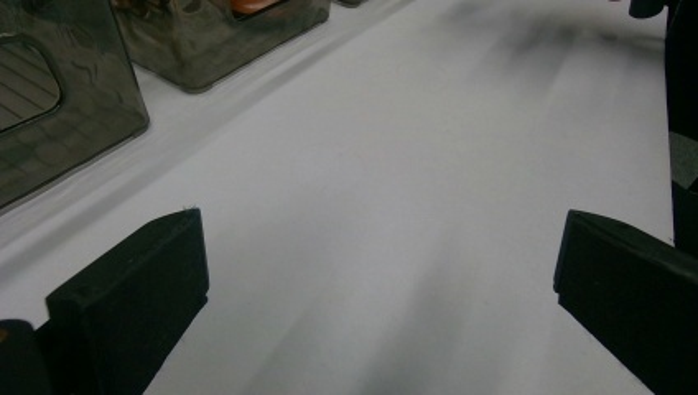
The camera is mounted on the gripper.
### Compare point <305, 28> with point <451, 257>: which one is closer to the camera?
point <451, 257>

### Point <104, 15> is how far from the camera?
0.147m, roughly.

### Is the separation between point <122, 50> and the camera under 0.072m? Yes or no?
no

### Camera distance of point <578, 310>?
It's 0.074m away.

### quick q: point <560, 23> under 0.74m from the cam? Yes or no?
yes

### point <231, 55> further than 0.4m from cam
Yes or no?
no

